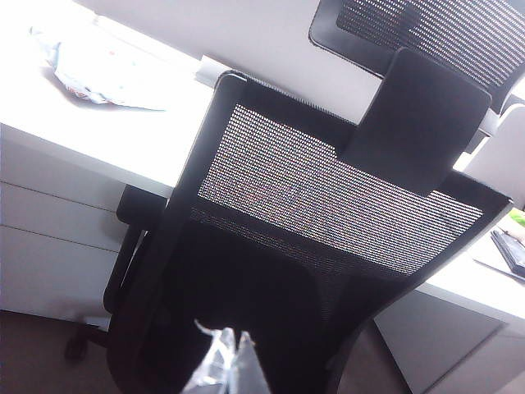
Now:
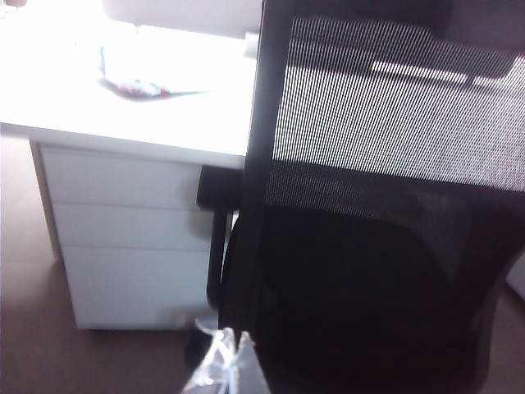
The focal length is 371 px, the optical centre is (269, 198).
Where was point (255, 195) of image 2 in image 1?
[173, 226]
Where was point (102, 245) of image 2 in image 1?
[6, 225]
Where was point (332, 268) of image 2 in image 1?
[225, 298]
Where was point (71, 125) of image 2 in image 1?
[12, 120]
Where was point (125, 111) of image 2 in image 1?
[67, 114]
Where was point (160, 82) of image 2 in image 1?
[109, 95]
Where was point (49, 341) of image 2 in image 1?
out of view
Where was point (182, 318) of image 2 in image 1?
[71, 311]
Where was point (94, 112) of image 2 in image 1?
[37, 108]
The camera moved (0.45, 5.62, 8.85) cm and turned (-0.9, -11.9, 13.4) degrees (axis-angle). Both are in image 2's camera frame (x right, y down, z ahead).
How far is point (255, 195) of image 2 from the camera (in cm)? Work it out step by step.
Match in image 1: (173, 226)
Lens distortion: small
Without the rotation = (173, 226) rotated by (0.9, 11.9, -13.4) degrees = (260, 231)
Disparity in y = 231 - 195 = 36 px
Pixels from centre = 231 - 198 = 33 px
Depth = (focal length × move down - pixels from centre × move ahead) / disparity = (371 × 5.62 - 33 × 8.85) / 36 = (2085.02 - 292.05) / 36 = 1792.97 / 36 = 49.8 cm
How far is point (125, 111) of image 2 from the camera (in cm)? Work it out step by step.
Match in image 1: (67, 114)
Lens distortion: small
Without the rotation = (67, 114) rotated by (0.9, 11.9, -13.4) degrees = (144, 152)
Disparity in y = 152 - 111 = 41 px
Pixels from centre = 152 - 198 = -46 px
Depth = (focal length × move down - pixels from centre × move ahead) / disparity = (371 × 5.62 - (-46) × 8.85) / 41 = (2085.02 - (-407.1)) / 41 = 2492.12 / 41 = 60.8 cm
